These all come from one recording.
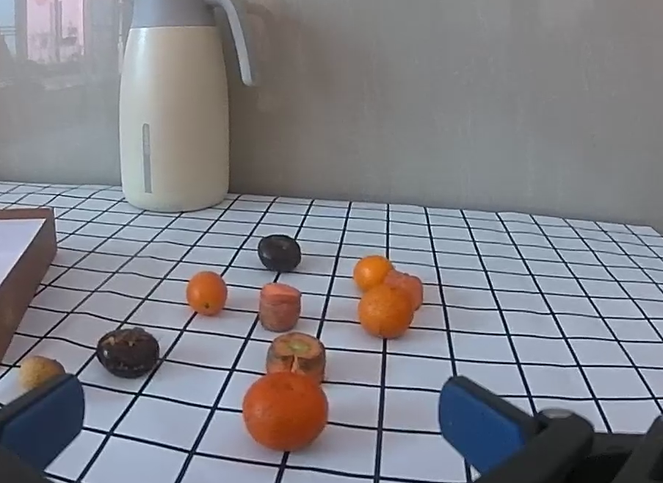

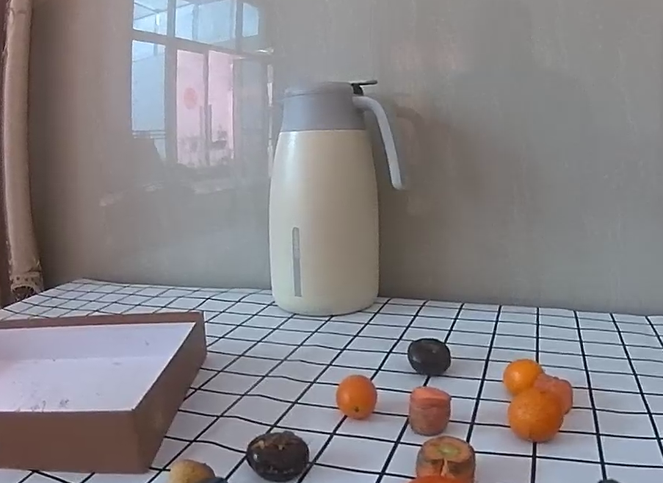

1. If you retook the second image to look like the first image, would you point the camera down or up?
down
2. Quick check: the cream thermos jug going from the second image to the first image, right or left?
left
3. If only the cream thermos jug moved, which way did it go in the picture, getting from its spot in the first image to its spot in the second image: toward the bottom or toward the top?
toward the bottom
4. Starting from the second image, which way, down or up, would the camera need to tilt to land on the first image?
down
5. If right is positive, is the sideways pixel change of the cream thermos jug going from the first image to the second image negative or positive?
positive
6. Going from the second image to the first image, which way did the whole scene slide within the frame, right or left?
left
